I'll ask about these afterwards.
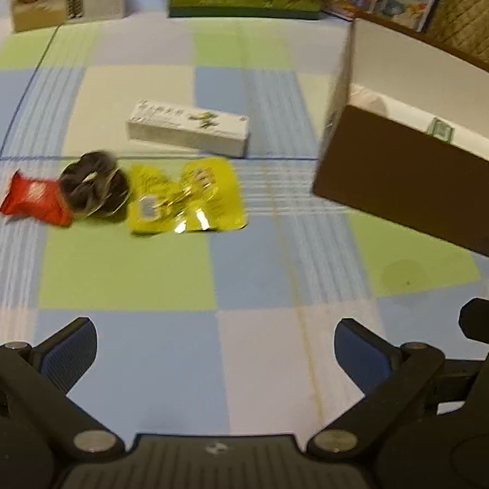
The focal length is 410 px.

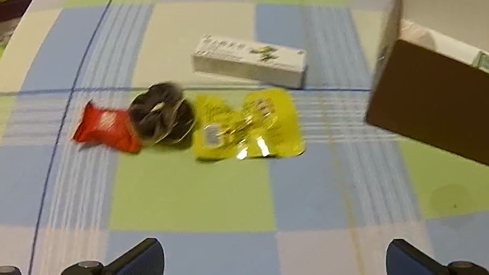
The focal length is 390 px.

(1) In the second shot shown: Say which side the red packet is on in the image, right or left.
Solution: Left
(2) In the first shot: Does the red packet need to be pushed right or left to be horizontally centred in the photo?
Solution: Right
